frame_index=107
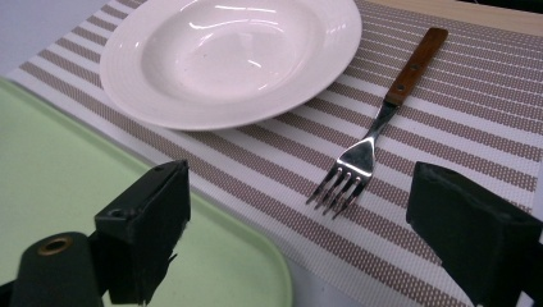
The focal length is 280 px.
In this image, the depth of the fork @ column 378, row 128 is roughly 0.191 metres.
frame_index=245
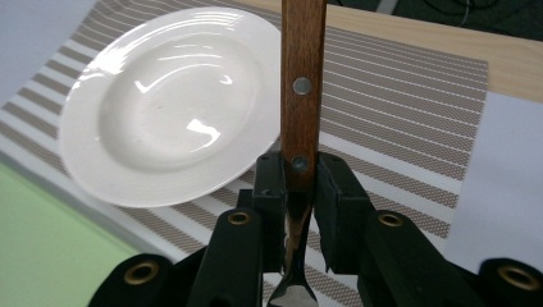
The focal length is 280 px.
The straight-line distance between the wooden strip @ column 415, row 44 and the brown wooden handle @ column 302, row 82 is 0.259 metres.
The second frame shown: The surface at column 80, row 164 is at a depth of 0.220 metres.
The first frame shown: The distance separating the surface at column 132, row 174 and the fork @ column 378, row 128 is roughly 0.175 metres.
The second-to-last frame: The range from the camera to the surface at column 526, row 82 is 0.204 metres.
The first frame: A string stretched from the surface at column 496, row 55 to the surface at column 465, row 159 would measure 0.112 metres.
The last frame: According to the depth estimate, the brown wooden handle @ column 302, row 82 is 0.081 metres from the camera.
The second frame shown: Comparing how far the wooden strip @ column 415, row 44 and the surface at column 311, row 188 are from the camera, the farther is the wooden strip @ column 415, row 44.
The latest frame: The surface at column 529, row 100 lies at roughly 0.222 metres from the camera.
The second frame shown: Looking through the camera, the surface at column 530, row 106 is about 0.218 metres away.
